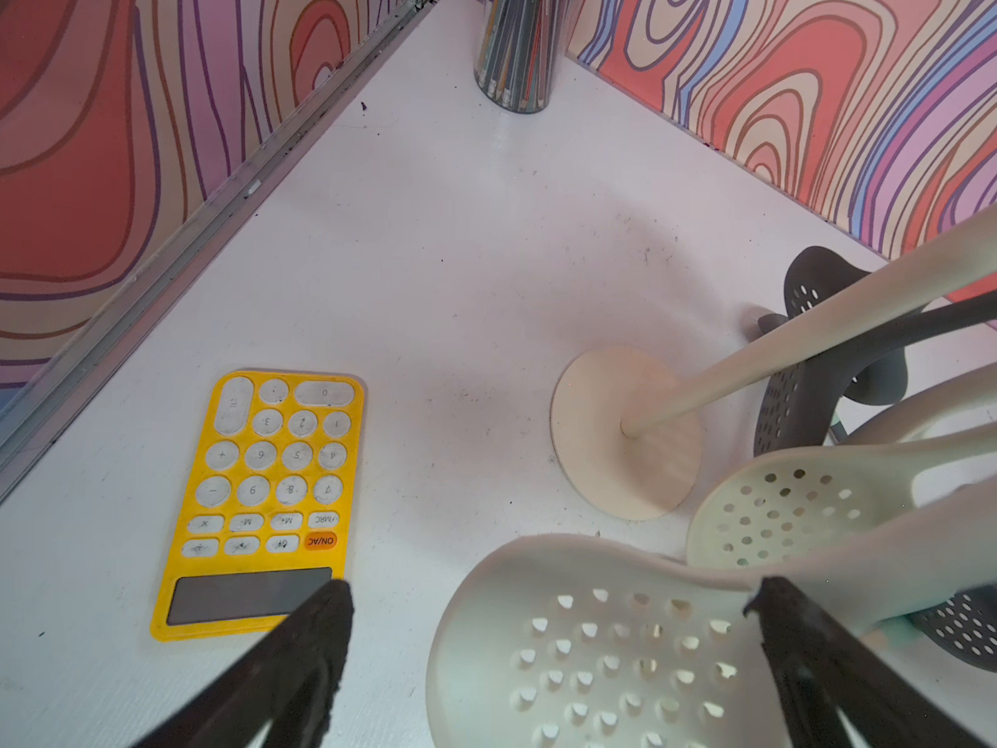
distance, fingertips to the yellow calculator @ column 257, row 549	22 cm
distance, fingertips to the dark slotted utensil @ column 806, row 388	17 cm
